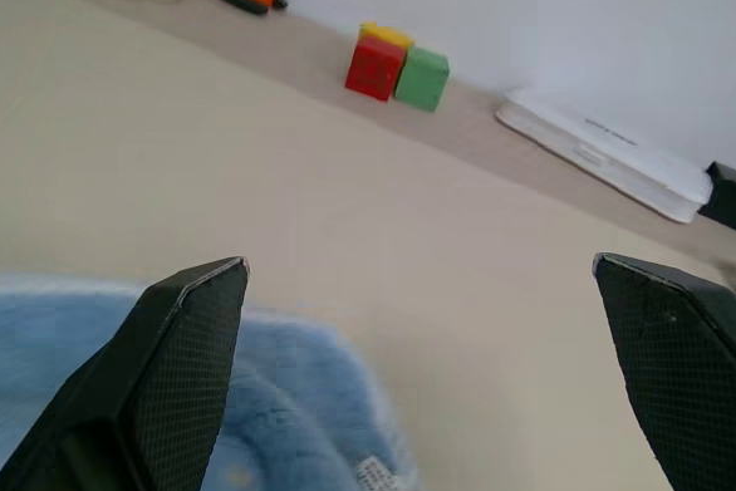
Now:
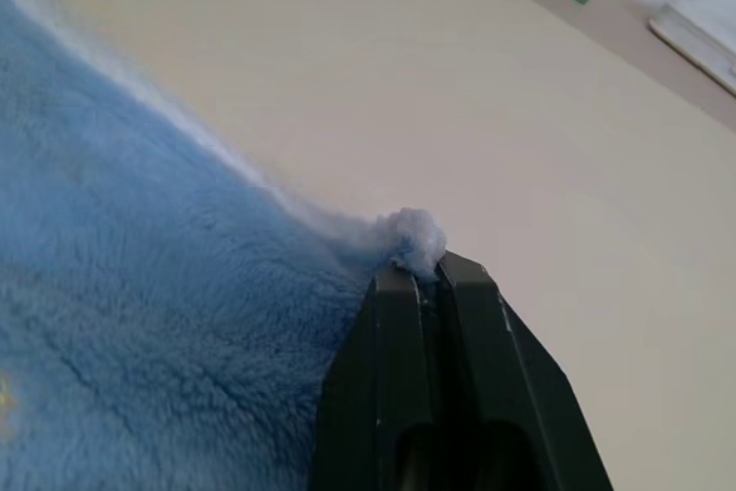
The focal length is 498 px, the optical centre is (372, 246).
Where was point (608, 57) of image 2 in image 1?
[466, 167]
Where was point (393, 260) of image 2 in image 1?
moved
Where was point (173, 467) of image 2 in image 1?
out of view
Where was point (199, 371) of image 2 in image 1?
out of view
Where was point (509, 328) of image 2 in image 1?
on the gripper
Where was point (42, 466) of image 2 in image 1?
out of view
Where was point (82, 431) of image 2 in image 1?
out of view
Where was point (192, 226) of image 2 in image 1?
out of view
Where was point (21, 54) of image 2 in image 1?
out of view
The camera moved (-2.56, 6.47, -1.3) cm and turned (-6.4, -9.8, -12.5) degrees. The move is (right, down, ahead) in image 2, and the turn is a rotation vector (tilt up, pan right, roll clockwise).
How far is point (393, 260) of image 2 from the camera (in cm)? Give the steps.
In image 1: it moved, so can't triangulate
Estimated depth ≈ 8.7 cm
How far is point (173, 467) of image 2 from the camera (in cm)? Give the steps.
In image 1: out of view, so can't triangulate
Estimated depth ≈ 7.1 cm
